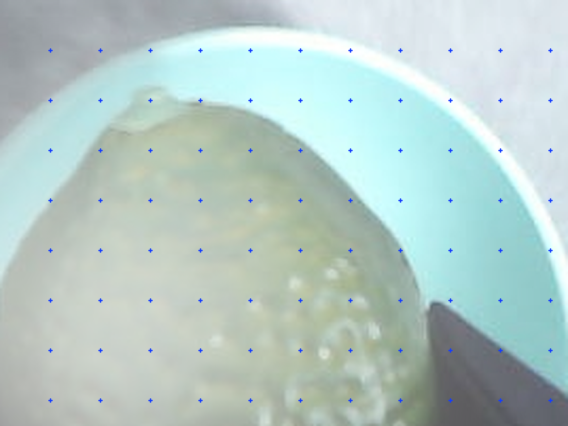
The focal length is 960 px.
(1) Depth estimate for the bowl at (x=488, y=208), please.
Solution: 0.199 m
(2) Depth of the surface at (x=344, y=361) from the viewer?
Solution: 0.090 m
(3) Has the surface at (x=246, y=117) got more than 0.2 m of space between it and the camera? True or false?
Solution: False
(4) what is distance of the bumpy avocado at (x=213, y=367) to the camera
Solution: 0.086 m
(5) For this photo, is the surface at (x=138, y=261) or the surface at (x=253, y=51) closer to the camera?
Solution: The surface at (x=138, y=261)
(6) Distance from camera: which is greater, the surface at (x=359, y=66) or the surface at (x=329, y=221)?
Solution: The surface at (x=359, y=66)
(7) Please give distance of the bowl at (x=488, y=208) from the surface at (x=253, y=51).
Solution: 0.058 m
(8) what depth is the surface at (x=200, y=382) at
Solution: 0.086 m
